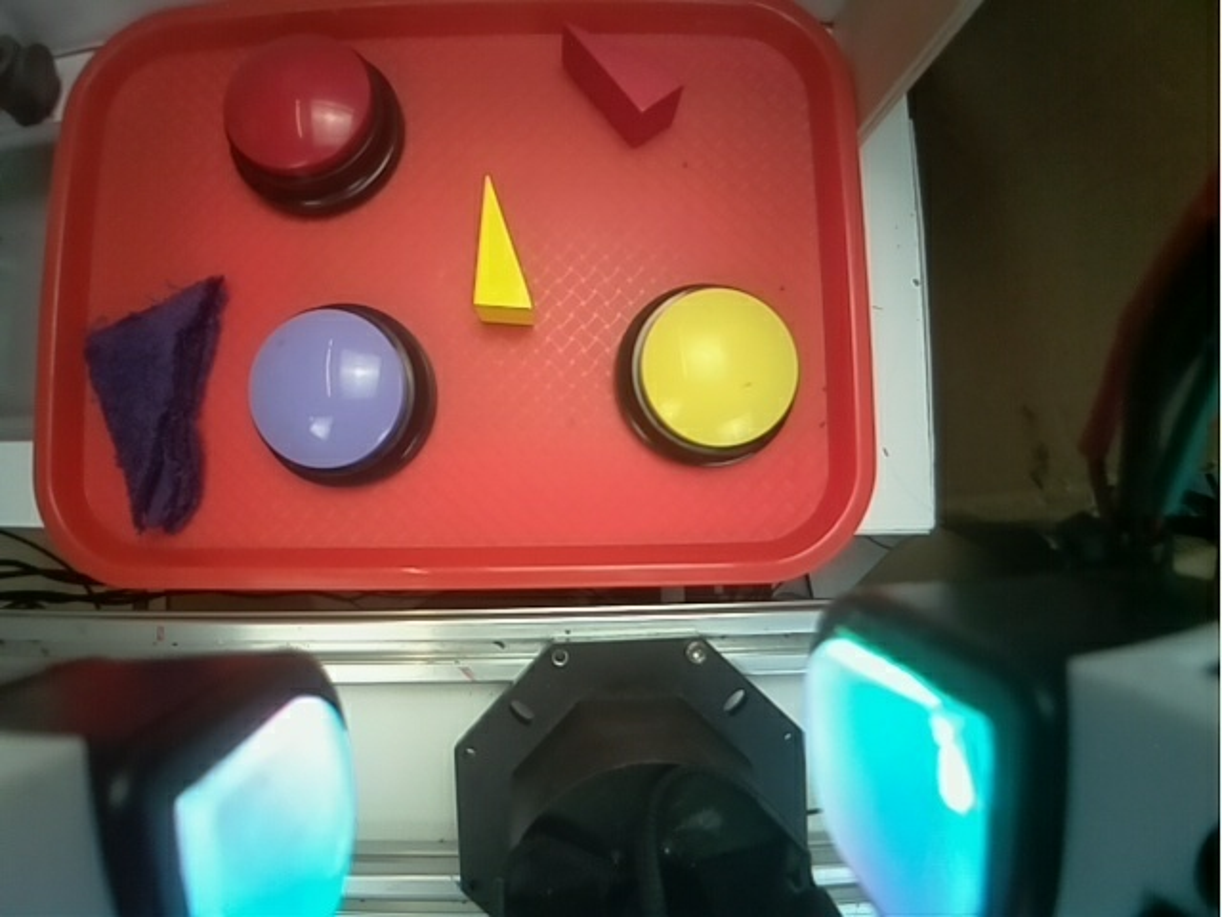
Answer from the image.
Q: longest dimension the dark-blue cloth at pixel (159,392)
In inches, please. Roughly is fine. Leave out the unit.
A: 4
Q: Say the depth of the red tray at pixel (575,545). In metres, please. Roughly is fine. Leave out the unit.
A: 0.30
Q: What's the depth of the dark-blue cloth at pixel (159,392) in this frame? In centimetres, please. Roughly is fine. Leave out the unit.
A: 29
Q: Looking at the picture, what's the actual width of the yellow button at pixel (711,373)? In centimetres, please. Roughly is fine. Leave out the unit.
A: 7
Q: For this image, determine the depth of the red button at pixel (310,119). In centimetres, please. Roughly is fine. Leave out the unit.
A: 28
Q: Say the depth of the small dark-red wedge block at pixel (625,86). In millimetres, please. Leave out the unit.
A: 288
